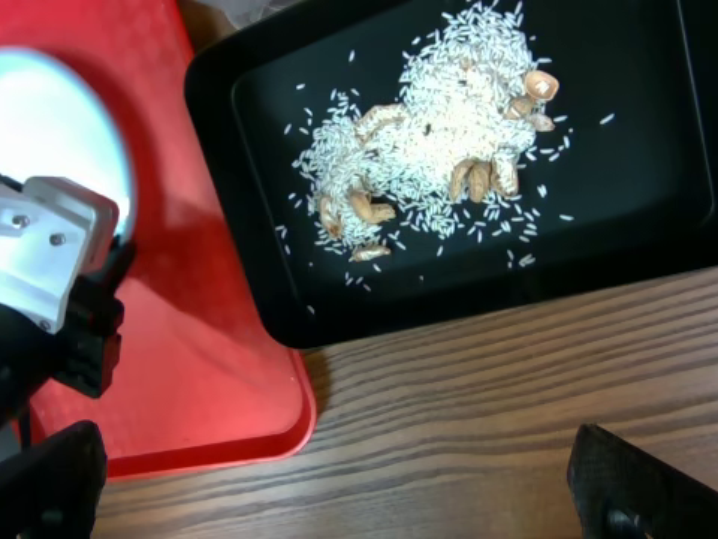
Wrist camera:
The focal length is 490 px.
| the black tray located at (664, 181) target offset from the fingertips | 17 centimetres to the right, 1 centimetre up, 18 centimetres forward |
